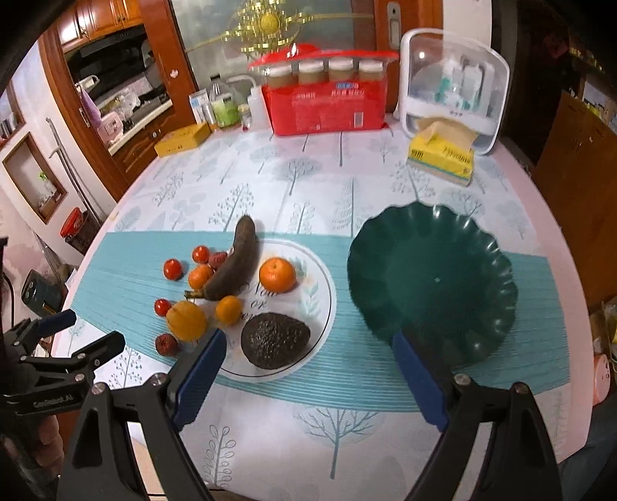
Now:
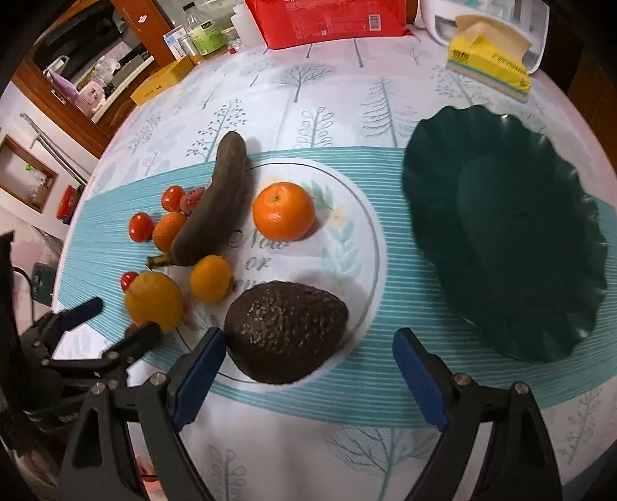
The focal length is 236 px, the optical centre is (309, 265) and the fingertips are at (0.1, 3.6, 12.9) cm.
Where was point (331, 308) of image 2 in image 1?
[299, 327]
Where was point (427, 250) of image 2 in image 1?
[356, 300]
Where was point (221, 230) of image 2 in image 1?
[236, 282]
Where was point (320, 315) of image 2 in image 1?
[294, 329]
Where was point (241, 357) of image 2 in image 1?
[249, 352]
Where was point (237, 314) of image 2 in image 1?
[250, 328]
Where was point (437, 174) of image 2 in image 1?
[373, 254]
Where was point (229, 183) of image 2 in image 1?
[244, 252]
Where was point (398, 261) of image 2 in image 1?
[343, 308]
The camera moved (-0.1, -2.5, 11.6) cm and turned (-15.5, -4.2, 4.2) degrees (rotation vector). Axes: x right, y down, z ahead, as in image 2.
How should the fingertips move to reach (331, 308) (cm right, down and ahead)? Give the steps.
Match in image 1: (299, 327)
Lens distortion: small
Without the rotation = (299, 327) rotated by (15.5, 4.2, -4.2) degrees = (319, 262)
Parallax in y = 262 - 308 = -46 px
Pixels from centre = 262 - 265 = -3 px
Depth = (focal length * move down - pixels from centre * move ahead) / parallax = (236 * (-2.5) - (-3) * 11.6) / (-46) = (-590 - (-34.8)) / (-46) = -555.2 / (-46) = 12.1 cm
Right of the camera = (x - centre x) * depth / focal length = (331 - 309) * 12.1 / 236 = 1.1 cm
Down from the camera = (y - centre y) * depth / focal length = (308 - 265) * 12.1 / 236 = 2.2 cm
Offset = (right, down, depth) - fingertips = (1.1, 2.2, 12.1) - (0.1, 3.6, 12.9) = (1.0, -1.4, -0.8) cm
Between the fingers? maybe
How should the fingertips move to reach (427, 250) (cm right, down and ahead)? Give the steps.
Match in image 1: (356, 300)
Lens distortion: too large to triangulate
Depth ~ 13.1 cm
Right of the camera ~ 7.2 cm
Down from the camera ~ -0.9 cm
Offset = (right, down, depth) - fingertips = (7.2, -0.9, 13.1) - (0.1, 3.6, 12.9) = (7.1, -4.5, 0.2) cm
Between the fingers? no
